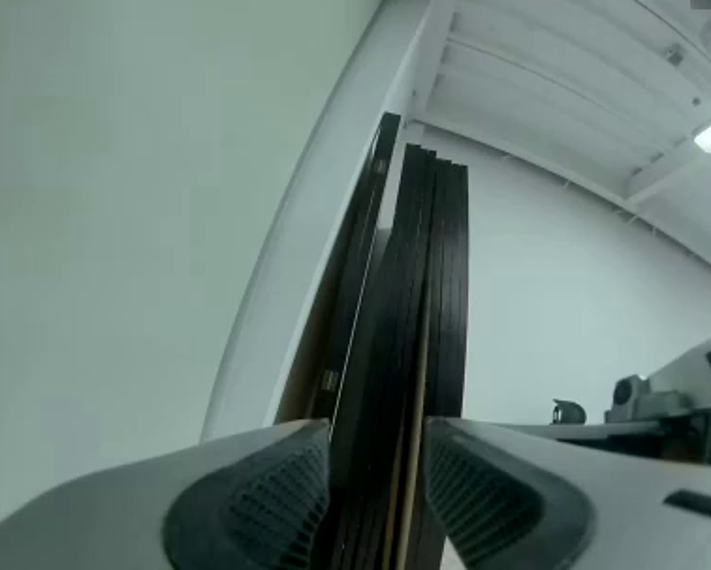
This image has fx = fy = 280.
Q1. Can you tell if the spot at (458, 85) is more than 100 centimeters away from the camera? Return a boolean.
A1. True

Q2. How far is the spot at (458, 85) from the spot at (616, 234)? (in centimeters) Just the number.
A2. 184.5

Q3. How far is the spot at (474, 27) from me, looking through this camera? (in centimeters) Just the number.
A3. 119.4

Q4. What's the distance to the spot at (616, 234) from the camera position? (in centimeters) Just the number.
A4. 189.0

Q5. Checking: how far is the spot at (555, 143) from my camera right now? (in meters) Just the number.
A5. 1.768

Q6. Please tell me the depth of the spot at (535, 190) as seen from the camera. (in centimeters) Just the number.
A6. 193.7

